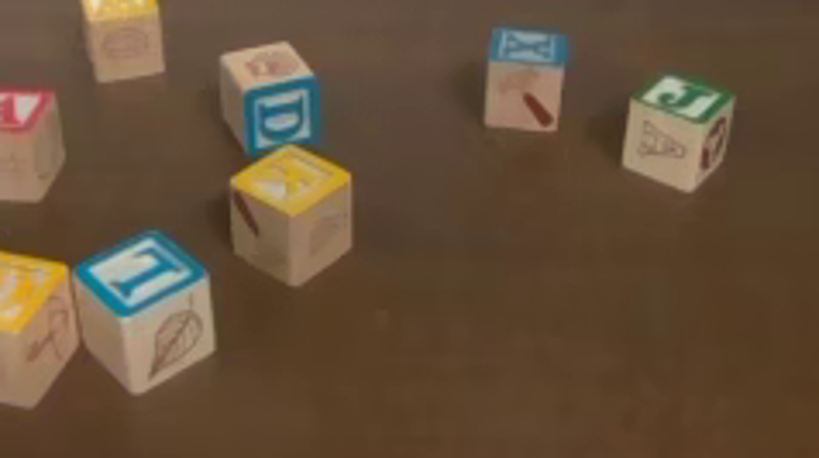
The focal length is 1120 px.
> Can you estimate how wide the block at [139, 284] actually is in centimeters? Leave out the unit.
4.2
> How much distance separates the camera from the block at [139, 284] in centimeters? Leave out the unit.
33.0
